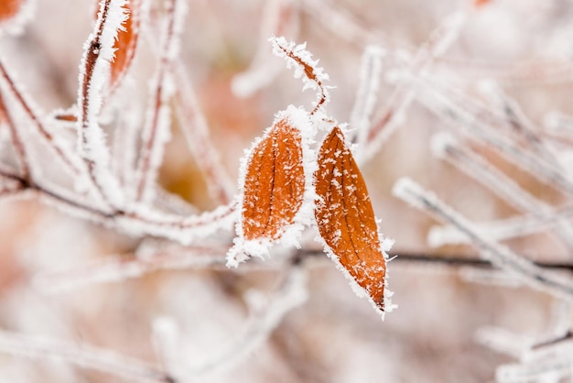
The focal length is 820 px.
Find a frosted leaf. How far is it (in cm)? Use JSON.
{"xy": [349, 220], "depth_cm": 16.8}
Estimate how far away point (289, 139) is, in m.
0.170
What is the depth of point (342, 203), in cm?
16.9
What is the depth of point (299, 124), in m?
0.170
